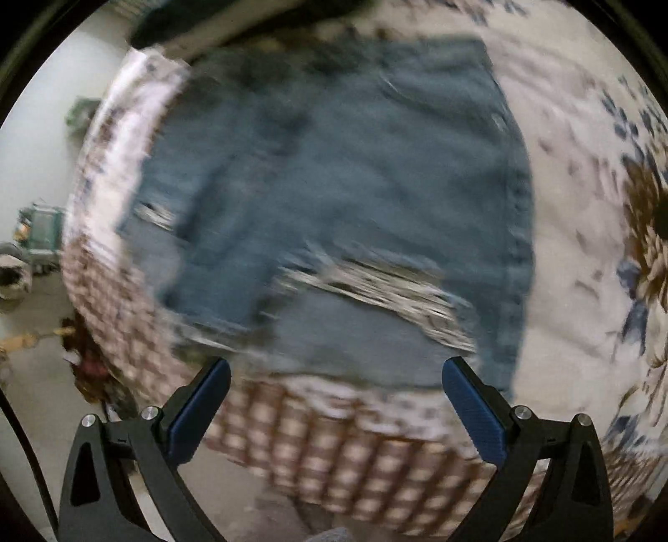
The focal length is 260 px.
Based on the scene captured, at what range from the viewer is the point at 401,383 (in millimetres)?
195

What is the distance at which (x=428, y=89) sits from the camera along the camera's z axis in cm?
17.8

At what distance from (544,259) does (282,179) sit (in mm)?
241

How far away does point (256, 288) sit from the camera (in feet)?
0.728

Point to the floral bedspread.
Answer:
(584,292)

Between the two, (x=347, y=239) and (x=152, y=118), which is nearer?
(x=347, y=239)

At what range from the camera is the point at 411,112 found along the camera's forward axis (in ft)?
0.606

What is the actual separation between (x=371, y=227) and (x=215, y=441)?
32.7 cm

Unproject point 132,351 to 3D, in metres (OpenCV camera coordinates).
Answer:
(-0.355, 0.121, 0.330)

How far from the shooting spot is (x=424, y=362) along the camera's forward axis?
7.45 inches

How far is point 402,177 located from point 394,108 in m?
0.074

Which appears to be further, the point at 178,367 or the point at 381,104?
the point at 178,367

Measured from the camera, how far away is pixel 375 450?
200mm

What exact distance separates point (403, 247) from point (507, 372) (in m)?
0.136

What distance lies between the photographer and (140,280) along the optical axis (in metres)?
0.310

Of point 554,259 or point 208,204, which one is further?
point 208,204

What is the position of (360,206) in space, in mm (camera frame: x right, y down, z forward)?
(20, -62, 202)

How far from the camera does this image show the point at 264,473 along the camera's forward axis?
0.242 metres
